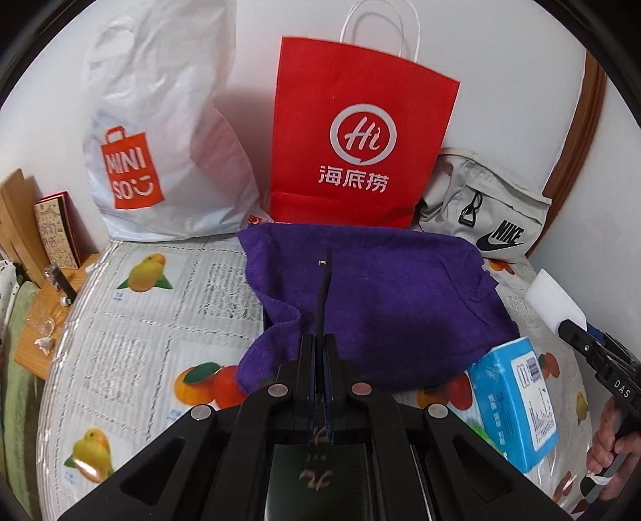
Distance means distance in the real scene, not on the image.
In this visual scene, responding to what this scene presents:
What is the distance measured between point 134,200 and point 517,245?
0.65 m

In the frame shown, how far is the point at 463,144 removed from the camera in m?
0.38

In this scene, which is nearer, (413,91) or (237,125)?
(413,91)

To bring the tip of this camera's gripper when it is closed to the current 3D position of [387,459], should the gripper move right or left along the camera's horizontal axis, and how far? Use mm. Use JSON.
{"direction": "right", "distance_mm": 17}

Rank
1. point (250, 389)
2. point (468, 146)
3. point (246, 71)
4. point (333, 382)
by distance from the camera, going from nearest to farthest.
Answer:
point (333, 382) → point (250, 389) → point (246, 71) → point (468, 146)

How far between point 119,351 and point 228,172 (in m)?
0.25

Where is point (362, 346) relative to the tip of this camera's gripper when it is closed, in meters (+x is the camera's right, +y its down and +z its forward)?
(0.049, 0.037, 0.121)

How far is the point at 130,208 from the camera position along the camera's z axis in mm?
226

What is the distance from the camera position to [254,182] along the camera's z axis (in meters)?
0.33

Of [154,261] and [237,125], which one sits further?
[237,125]

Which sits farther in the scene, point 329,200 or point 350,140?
point 329,200

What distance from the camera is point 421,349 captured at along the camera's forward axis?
0.853 feet

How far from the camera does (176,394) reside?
18.7 centimetres

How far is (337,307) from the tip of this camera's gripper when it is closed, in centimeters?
15.2

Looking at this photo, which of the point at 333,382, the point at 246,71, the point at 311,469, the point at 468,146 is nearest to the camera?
the point at 333,382

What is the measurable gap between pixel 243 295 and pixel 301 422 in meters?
0.23

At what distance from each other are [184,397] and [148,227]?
22.3cm

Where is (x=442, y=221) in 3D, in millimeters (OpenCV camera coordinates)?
(216, -98, 378)

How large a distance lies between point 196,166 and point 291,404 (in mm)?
241

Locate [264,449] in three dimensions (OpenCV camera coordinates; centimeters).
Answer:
(-1.3, 4.2, 4.9)

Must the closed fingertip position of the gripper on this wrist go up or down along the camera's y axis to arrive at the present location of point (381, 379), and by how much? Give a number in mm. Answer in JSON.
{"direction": "down", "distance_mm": 54}

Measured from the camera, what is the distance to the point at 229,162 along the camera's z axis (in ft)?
0.86

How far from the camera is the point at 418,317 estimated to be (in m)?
0.29

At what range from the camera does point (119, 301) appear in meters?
0.23

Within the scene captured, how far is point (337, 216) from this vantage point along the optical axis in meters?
0.36

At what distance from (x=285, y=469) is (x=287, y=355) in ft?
0.36

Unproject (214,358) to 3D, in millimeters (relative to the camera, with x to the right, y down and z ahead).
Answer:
(-101, 79, 220)
